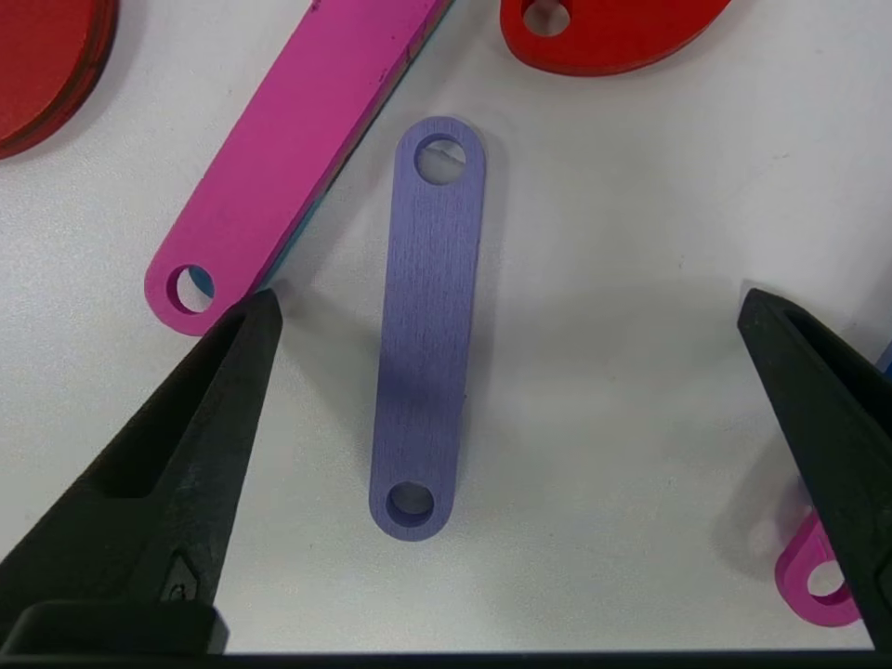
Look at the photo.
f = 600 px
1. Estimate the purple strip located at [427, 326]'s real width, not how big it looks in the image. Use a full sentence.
To grasp the purple strip located at [427, 326], the gripper must open about 0.018 m.
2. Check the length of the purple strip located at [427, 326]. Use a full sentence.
The object referred to as the purple strip located at [427, 326] is roughly 0.088 m long.
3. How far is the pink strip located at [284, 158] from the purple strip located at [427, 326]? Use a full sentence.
Between the pink strip located at [284, 158] and the purple strip located at [427, 326], the distance is 0.044 m.
